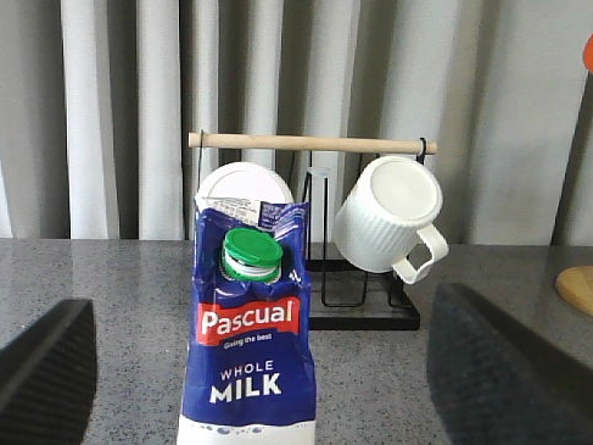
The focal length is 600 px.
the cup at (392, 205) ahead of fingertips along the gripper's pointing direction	0.391 m
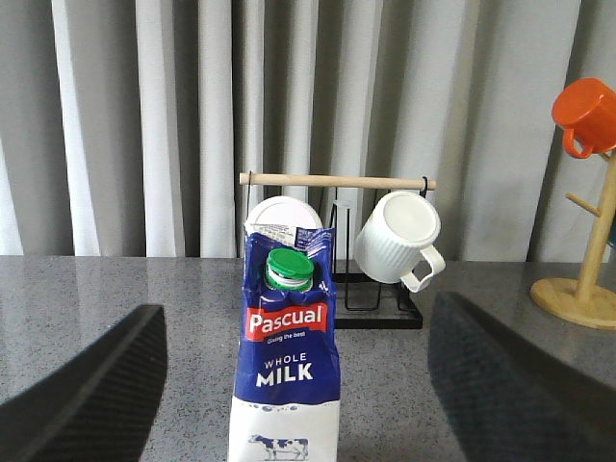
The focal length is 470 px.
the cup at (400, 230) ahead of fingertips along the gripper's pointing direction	0.391 m
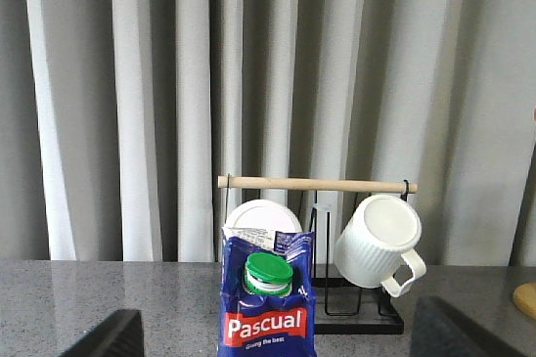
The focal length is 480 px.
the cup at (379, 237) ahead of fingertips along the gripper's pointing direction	0.388 m
